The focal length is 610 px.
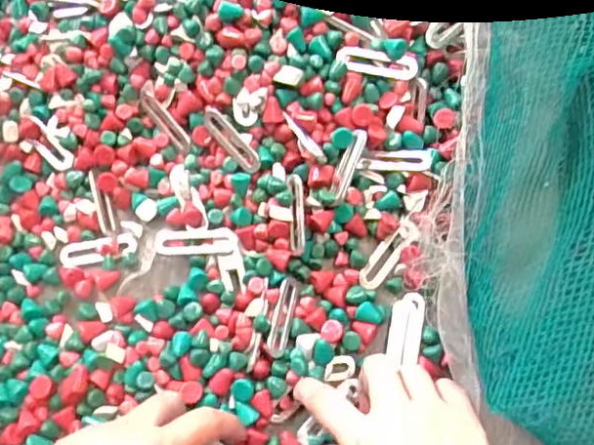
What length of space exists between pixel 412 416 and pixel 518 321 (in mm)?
77

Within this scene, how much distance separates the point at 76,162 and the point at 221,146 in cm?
10.7

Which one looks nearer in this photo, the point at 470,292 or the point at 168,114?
the point at 470,292

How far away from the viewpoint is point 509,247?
33.7 cm

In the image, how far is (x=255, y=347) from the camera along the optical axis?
15.64 inches

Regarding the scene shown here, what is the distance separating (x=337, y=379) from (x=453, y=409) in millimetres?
83

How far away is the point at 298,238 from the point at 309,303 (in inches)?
1.76

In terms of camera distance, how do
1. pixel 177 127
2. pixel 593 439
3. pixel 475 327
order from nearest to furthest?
1. pixel 593 439
2. pixel 475 327
3. pixel 177 127

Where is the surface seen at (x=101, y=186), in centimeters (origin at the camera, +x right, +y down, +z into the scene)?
(-14.0, -2.6, 44.0)

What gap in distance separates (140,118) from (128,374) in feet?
0.599

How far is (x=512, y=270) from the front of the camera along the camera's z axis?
0.334m

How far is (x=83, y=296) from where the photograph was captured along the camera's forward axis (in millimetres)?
422

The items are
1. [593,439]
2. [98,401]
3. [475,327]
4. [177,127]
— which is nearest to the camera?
[593,439]

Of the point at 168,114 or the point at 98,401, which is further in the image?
the point at 168,114

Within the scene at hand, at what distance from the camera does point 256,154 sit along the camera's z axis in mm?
420

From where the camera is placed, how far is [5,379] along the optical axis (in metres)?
0.408

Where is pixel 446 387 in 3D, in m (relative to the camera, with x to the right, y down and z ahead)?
(0.089, 0.098, 0.361)

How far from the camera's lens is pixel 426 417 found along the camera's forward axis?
1.100ft

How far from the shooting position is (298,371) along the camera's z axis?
39.1 centimetres

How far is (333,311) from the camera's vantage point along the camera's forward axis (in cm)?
40.6

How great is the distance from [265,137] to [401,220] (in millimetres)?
110

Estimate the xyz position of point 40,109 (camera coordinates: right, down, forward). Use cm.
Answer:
(-19.0, -8.4, 45.5)

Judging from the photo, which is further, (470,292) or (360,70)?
(360,70)
